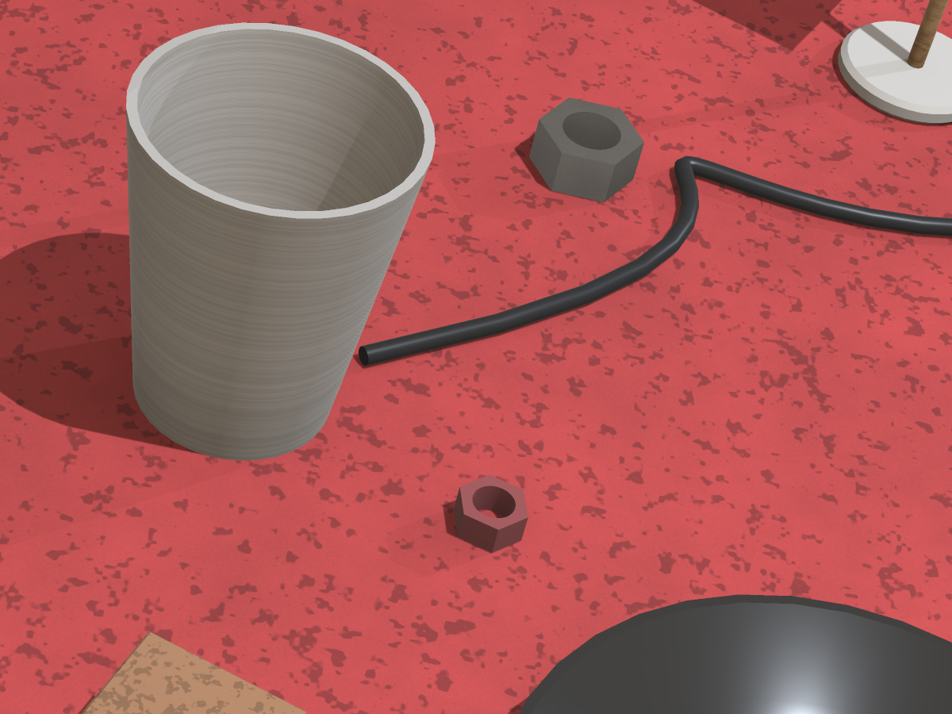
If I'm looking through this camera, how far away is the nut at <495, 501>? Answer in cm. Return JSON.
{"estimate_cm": 78.3}
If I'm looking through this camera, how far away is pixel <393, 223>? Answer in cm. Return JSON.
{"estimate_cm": 72.7}
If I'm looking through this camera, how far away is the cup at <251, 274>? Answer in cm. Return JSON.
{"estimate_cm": 71.9}
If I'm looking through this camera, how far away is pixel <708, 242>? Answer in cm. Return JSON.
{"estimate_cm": 90.0}
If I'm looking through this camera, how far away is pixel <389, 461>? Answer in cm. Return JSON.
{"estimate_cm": 79.3}
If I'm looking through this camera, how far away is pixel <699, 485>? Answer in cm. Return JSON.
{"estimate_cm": 81.1}
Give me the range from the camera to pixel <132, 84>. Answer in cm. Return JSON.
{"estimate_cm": 73.0}
